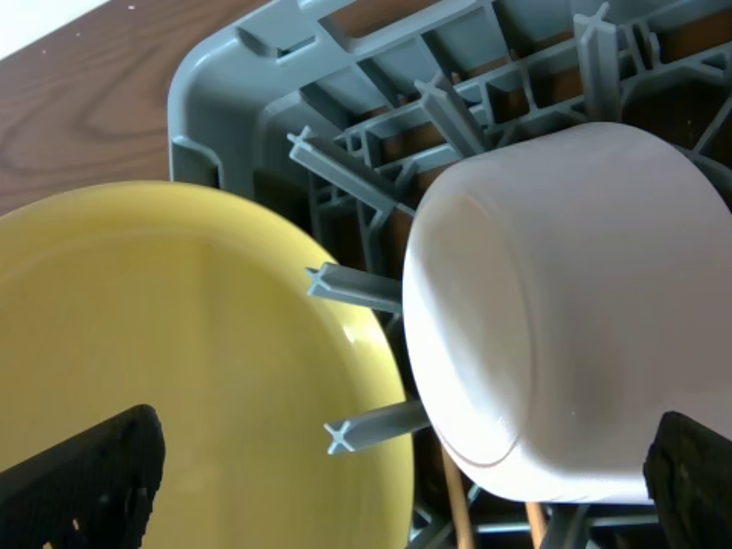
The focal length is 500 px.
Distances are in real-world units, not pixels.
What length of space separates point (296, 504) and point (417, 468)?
64 mm

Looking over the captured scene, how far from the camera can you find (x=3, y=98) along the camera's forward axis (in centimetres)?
48.1

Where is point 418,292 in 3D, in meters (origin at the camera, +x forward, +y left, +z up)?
(0.154, -0.017, -0.005)

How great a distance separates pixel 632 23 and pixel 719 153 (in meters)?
0.07

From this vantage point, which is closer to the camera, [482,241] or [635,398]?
[635,398]

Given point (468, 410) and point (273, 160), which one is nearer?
point (468, 410)

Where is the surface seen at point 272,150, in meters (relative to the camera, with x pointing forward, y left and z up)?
(0.248, 0.046, 0.061)

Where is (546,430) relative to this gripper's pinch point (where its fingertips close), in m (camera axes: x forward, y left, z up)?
(0.019, -0.036, -0.002)

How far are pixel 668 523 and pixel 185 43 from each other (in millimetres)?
402

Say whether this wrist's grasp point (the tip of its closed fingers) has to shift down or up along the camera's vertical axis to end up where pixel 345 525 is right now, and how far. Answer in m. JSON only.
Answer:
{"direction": "down", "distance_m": 0.063}

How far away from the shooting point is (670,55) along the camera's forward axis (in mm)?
201

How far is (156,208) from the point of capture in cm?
18.3

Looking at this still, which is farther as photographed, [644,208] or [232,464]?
[232,464]

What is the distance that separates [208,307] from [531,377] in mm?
127

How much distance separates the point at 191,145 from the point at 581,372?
0.572ft

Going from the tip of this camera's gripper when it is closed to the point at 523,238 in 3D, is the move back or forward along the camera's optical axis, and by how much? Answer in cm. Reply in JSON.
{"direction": "forward", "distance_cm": 2.3}

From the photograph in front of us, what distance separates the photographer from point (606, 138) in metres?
0.12

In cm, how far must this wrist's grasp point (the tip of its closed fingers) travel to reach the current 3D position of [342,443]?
6.8

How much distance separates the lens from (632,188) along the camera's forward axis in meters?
0.11

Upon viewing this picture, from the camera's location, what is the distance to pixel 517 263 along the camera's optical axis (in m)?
0.12

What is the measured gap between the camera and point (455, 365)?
140mm

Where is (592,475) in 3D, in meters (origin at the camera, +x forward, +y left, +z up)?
(0.113, -0.054, -0.048)

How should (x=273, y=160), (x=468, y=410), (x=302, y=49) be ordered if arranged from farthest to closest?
1. (x=273, y=160)
2. (x=302, y=49)
3. (x=468, y=410)

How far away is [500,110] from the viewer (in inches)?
9.07

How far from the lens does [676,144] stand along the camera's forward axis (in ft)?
0.65

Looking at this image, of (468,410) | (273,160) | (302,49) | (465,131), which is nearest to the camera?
(468,410)
